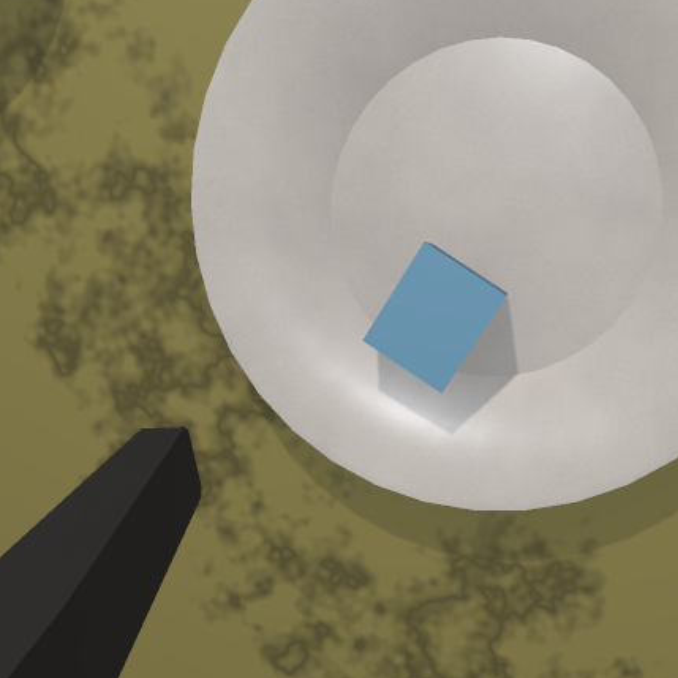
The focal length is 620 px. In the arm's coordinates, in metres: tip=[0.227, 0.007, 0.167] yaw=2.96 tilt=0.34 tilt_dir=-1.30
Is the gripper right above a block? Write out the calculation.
Block: pixel (435, 316)
Spot straight below the gripper: (542, 355)
Offset right in the picture ≈ -0.029 m
Offset up in the picture ≈ 0.013 m
Picture right, in the arm's axes = (cos(yaw), sin(yaw)) = (cos(2.96), sin(2.96)) = (-0.984, 0.181)
Picture up, in the arm's axes = (-sin(yaw), cos(yaw)) = (-0.181, -0.984)
Move = offset right × picture right + offset up × picture up = -0.029 × (-0.984, 0.181) + 0.013 × (-0.181, -0.984) = (0.026, -0.018) m
Target = tip + move = (0.227, 0.007) + (0.026, -0.018) = (0.253, -0.011) m
Distance to move = √(0.026² + (-0.018)²) = 0.032 m
Lined up (within 0.02 m)? 0.032 ≥ 0.02, so no
